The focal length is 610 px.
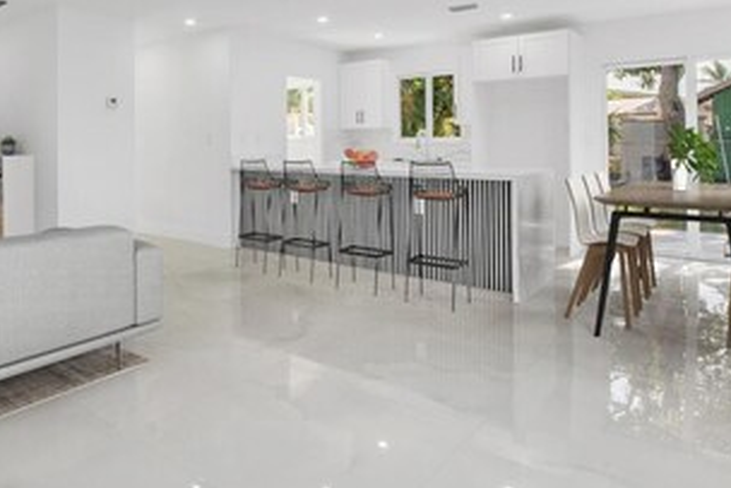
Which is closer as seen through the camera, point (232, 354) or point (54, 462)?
point (54, 462)

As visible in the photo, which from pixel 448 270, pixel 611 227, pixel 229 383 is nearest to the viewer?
pixel 229 383

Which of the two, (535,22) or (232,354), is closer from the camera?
(232,354)

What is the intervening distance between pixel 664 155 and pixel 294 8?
4.29m

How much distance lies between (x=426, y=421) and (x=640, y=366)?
1.49 metres

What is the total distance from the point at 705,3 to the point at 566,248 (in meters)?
2.91

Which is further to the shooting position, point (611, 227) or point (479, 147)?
point (479, 147)

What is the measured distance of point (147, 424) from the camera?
2.71 metres

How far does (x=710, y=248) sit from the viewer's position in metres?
7.35

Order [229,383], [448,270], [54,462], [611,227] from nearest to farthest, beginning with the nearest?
[54,462]
[229,383]
[611,227]
[448,270]

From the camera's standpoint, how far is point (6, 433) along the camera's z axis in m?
2.51

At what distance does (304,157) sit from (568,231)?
329cm

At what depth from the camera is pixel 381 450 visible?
271cm

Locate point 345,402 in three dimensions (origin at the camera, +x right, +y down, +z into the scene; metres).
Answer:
(-0.14, 0.73, 3.12)

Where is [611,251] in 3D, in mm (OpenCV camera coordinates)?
(1497, -9, 4458)

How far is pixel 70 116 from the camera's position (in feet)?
17.9

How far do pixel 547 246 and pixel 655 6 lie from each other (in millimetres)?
2852

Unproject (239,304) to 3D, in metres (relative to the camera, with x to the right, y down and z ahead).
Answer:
(-1.00, 0.45, 4.72)

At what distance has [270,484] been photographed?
2.37 metres

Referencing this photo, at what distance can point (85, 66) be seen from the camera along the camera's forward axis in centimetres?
556

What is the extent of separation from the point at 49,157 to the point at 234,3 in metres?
2.40

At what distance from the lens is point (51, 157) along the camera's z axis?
545cm

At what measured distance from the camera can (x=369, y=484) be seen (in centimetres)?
246
